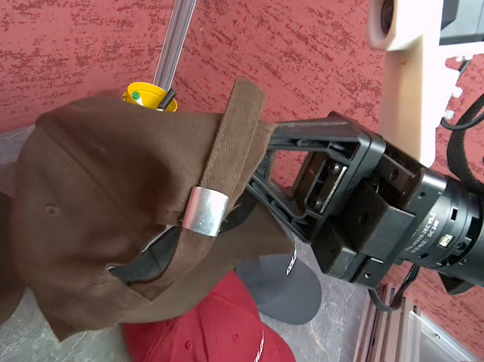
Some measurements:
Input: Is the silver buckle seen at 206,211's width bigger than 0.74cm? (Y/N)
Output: Y.
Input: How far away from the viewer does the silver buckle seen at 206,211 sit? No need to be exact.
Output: 14cm.
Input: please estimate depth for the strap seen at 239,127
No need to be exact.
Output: 15cm.
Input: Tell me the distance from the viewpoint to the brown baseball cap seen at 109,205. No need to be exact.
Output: 17cm.
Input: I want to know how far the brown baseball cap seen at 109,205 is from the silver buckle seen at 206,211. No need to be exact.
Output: 6cm.
